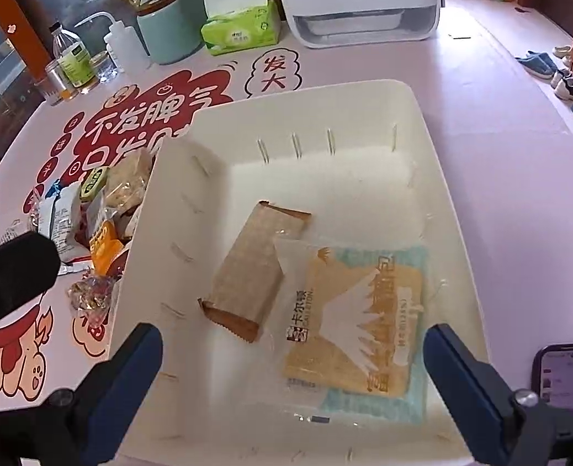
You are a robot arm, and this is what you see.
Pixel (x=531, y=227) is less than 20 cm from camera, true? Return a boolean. False
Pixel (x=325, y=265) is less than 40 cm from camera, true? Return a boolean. True
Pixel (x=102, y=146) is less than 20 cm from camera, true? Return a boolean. False
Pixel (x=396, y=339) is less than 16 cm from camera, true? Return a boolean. False
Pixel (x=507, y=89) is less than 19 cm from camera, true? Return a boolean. False
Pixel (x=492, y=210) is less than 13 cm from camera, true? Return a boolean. False
